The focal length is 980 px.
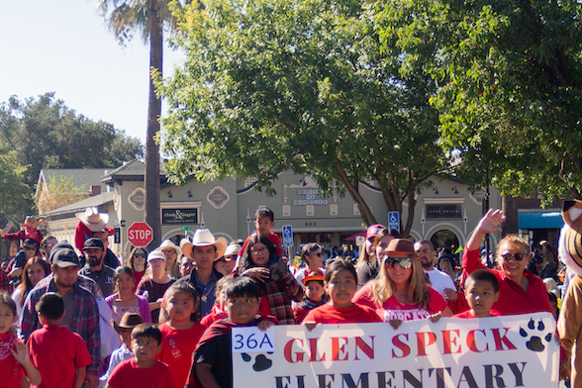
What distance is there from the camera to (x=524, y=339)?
645cm

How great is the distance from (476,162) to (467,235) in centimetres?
2049

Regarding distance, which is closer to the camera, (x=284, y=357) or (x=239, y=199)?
(x=284, y=357)

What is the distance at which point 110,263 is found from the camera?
10.0 m

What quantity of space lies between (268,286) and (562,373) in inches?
112

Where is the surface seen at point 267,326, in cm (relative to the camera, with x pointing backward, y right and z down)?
(-597, -14, 81)

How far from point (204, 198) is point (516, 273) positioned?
4119cm

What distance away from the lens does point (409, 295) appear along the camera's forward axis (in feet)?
21.5

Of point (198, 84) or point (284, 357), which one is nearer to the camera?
point (284, 357)

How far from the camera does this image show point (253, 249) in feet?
27.6

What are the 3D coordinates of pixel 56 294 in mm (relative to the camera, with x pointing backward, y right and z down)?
(-6913, -1686, 724)

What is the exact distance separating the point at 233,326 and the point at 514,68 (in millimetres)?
14391

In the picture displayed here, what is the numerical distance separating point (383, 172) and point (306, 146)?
129 inches

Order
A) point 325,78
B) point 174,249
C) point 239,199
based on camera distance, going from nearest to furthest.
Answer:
point 174,249 < point 325,78 < point 239,199

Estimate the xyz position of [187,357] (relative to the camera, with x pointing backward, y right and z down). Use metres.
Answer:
(-6.60, -0.70, 1.12)

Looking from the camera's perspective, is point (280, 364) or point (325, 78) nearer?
point (280, 364)

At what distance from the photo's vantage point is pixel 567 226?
7.32 metres

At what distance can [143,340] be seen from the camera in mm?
6185

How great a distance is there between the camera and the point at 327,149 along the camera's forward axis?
29.9 meters

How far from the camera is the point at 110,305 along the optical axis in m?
8.96

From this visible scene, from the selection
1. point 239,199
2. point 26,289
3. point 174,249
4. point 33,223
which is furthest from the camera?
point 239,199

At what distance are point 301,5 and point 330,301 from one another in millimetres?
25829

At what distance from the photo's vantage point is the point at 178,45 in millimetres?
33745
